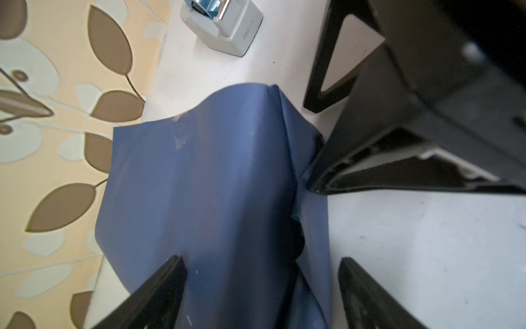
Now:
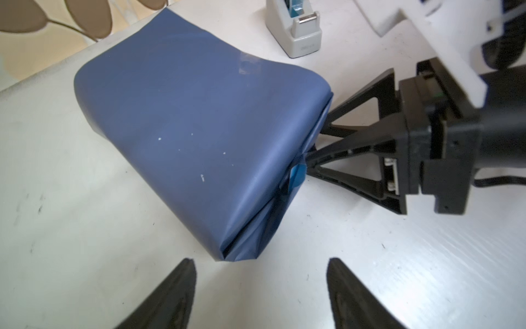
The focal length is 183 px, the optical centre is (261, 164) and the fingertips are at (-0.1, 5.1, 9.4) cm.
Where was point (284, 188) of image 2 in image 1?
[299, 241]
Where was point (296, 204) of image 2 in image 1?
[337, 230]
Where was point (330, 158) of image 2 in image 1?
[333, 173]
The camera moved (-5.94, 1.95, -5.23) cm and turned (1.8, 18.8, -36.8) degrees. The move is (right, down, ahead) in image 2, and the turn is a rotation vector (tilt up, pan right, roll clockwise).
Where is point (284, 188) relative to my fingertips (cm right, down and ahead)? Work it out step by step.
Same point in image 1: (299, 241)
Lens distortion: small
Without the rotation = (299, 241) rotated by (-1.8, -18.8, 36.8) degrees = (184, 239)
Disparity in x = 184 - 284 = -100 px
Pixels from centre = 184 - 261 = -77 px
Depth = (focal length · move right - pixels from centre · move ahead) / disparity = (183 · (-5.94) - (-77) · (-5.23)) / (-100) = (-1087.02 - 402.71) / (-100) = -1489.73 / (-100) = 14.9 cm
Right of the camera ≈ 1.8 cm
Down from the camera ≈ 1.8 cm
From the fingertips = (right, down, depth) - fingertips = (1.8, 1.8, 14.9) - (-0.1, 5.1, 9.4) = (1.9, -3.3, 5.5) cm
Between the fingers? no
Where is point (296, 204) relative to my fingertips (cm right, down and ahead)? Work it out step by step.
Same point in image 1: (337, 230)
Lens distortion: small
Without the rotation = (337, 230) rotated by (-1.8, -18.8, 36.8) degrees = (224, 247)
Disparity in x = 224 - 296 = -72 px
Pixels from centre = 224 - 261 = -37 px
Depth = (focal length · move right - pixels from centre · move ahead) / disparity = (183 · (-5.94) - (-37) · (-5.23)) / (-72) = (-1087.02 - 193.51) / (-72) = -1280.53 / (-72) = 17.8 cm
Right of the camera ≈ 3.3 cm
Down from the camera ≈ 3.7 cm
From the fingertips = (right, down, depth) - fingertips = (3.3, 3.7, 17.8) - (-0.1, 5.1, 9.4) = (3.4, -1.4, 8.4) cm
Between the fingers? no
